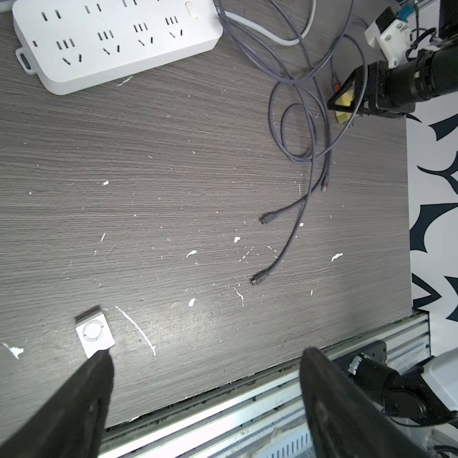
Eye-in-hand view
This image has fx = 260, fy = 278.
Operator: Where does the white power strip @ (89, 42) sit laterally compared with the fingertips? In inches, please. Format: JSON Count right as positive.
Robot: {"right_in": -4.4}
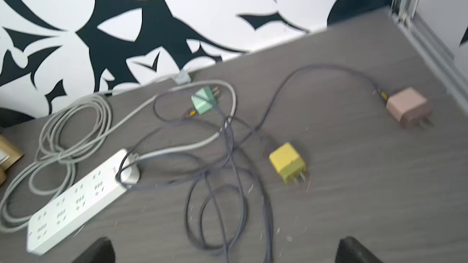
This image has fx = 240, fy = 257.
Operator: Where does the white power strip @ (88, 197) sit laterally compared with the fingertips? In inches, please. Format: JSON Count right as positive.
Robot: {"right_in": -10.3}
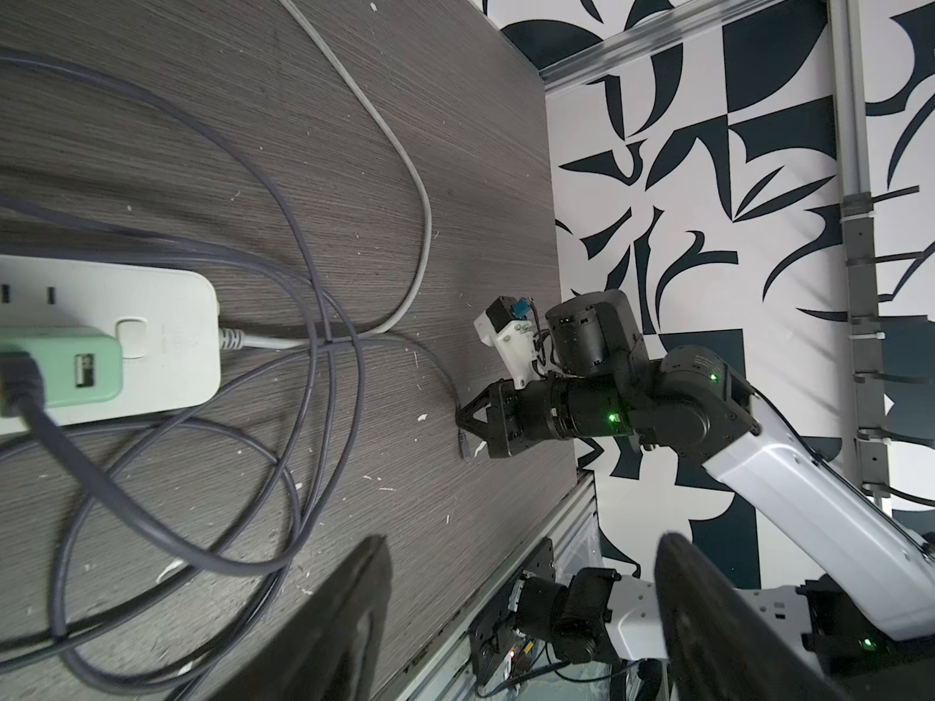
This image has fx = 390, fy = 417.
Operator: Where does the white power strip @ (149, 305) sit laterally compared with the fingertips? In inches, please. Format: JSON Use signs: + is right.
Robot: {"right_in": -7.7}
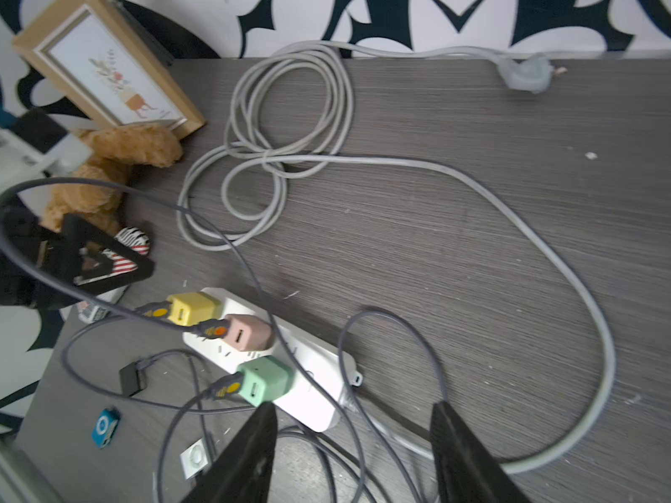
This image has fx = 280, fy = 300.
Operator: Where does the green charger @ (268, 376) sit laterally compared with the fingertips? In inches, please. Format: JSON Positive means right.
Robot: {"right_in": -3.5}
